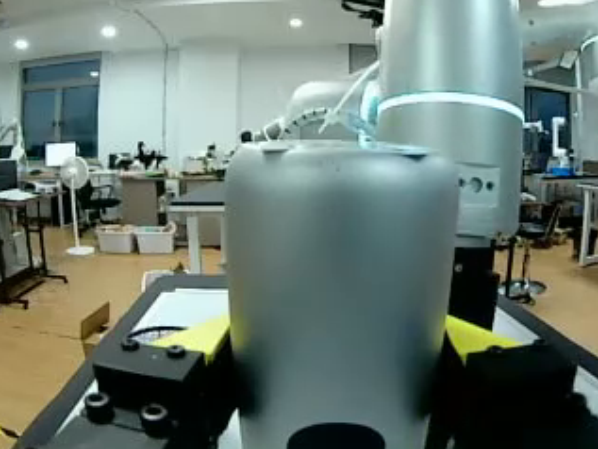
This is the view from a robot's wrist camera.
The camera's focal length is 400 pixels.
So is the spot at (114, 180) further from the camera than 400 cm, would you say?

yes

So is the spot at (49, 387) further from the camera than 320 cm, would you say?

no

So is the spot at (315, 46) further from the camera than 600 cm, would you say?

no

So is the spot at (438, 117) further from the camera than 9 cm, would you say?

yes

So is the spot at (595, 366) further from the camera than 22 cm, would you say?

yes

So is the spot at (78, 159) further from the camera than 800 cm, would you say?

no

